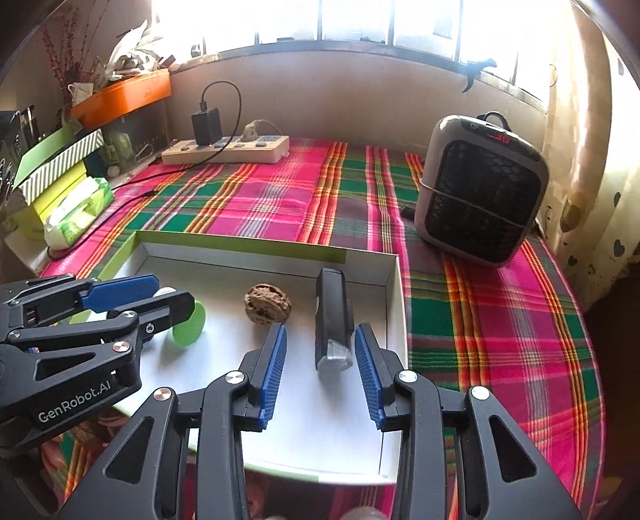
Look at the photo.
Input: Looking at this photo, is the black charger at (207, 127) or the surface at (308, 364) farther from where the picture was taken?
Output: black charger at (207, 127)
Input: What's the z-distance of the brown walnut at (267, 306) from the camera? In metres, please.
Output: 0.152
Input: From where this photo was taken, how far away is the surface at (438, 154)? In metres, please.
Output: 0.172
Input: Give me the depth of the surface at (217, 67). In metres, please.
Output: 0.375
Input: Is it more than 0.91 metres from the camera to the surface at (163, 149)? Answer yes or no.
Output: no
